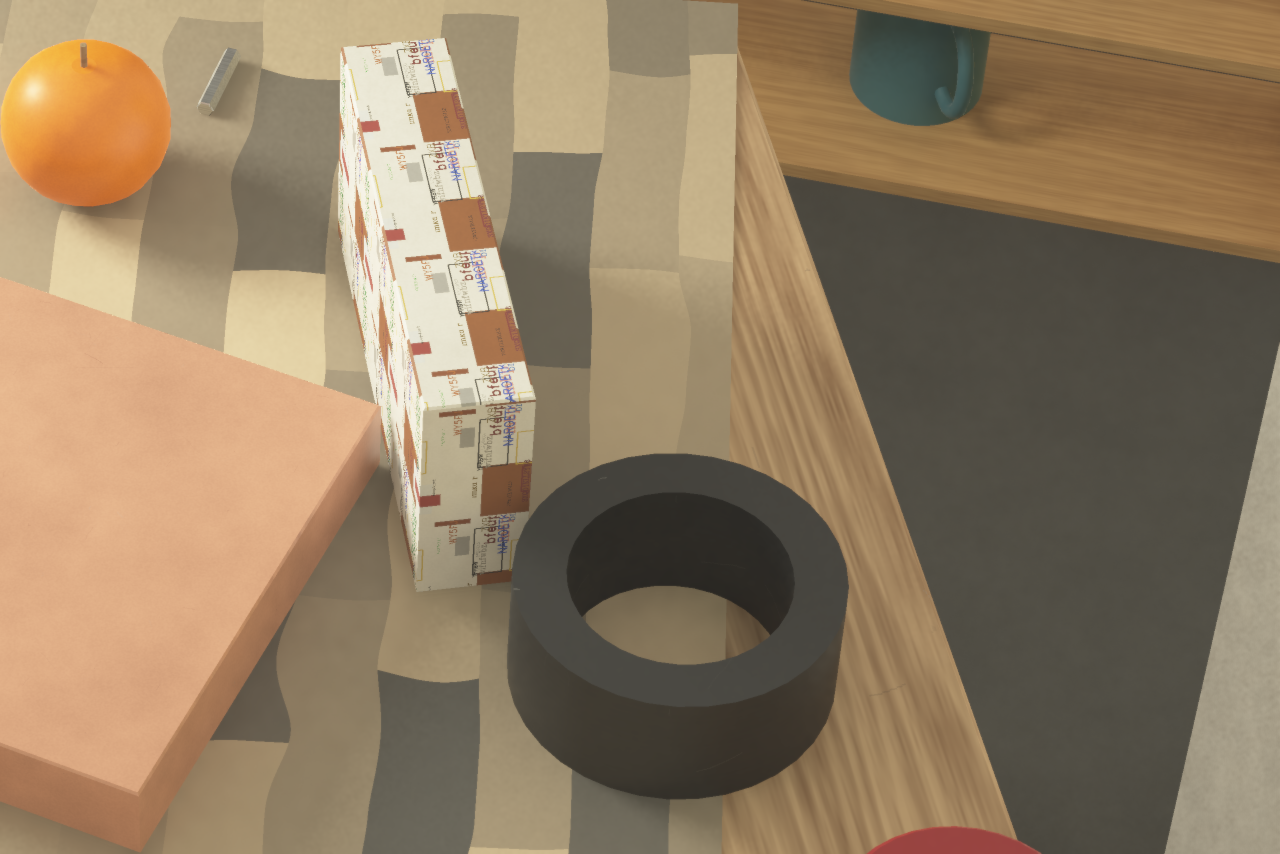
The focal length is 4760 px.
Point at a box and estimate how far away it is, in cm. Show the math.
Location: (434, 314)
Edge pixels: (378, 44), (494, 582)
Apparent size = √((494 - 378)² + (582 - 44)²) = 550 px
Real size ≈ 19.9 cm
Depth = focal length · real size / apparent size = 4760 · 19.9 / 550 = 172.2 cm
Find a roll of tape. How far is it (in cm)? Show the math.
Location: (669, 705)
Edge pixels: (653, 797), (696, 455)
Apparent size = √((696 - 653)² + (797 - 455)²) = 345 px
Real size ≈ 12.1 cm
Depth = focal length · real size / apparent size = 4760 · 12.1 / 345 = 166.9 cm
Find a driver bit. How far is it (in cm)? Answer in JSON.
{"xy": [218, 81], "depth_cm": 179.0}
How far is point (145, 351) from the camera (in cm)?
165.8
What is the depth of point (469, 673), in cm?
160.7
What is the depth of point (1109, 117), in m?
3.006
